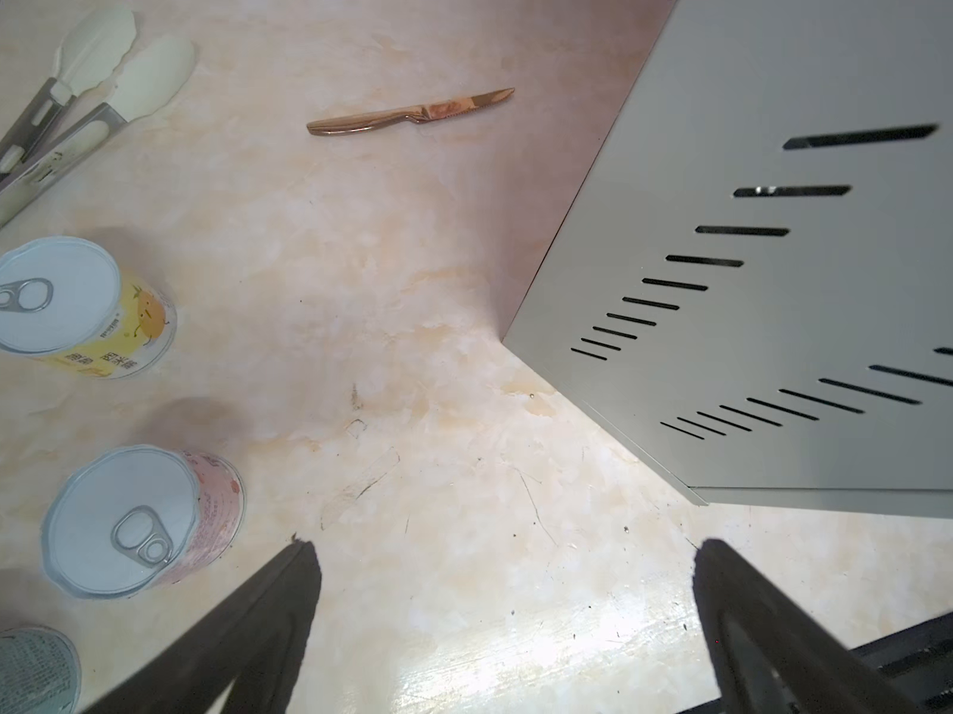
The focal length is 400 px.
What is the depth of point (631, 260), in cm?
17.9
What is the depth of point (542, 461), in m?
0.33
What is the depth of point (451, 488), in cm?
30.8
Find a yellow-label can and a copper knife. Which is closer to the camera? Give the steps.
Yellow-label can: at (74, 307), depth ≈ 24.7 cm
Copper knife: at (409, 113), depth ≈ 40.1 cm
Compare the depths: 24.7 < 40.1
Closer to the camera: yellow-label can
